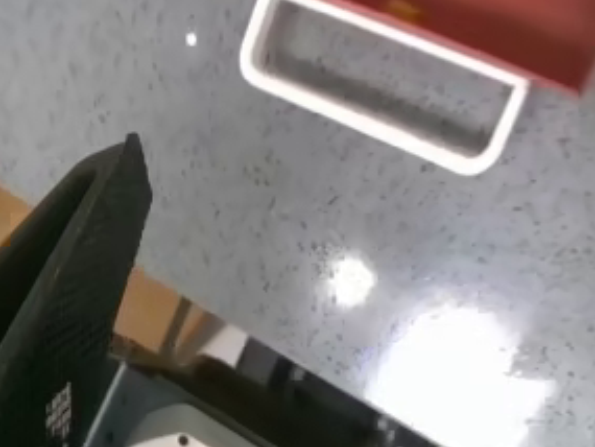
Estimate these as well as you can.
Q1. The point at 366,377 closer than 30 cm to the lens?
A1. nope

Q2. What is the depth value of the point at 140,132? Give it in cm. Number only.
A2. 43.6

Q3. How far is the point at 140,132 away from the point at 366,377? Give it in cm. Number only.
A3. 20.7

